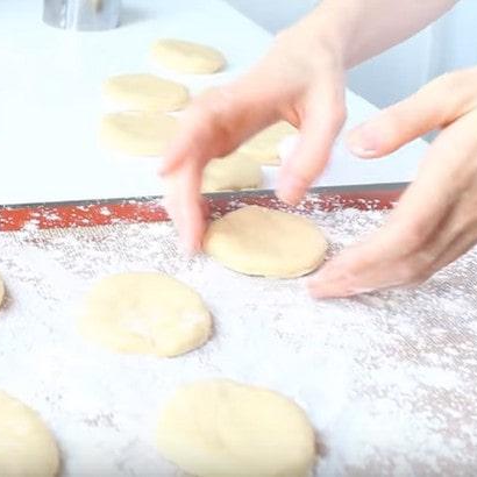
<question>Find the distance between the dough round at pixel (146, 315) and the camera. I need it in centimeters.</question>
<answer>The dough round at pixel (146, 315) sits about 88.4 cm away.</answer>
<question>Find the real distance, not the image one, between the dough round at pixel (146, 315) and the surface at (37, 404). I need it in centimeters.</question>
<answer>About 10.5 cm, straight-line.</answer>
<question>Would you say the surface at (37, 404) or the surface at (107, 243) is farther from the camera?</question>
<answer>The surface at (107, 243) sits farther back.</answer>
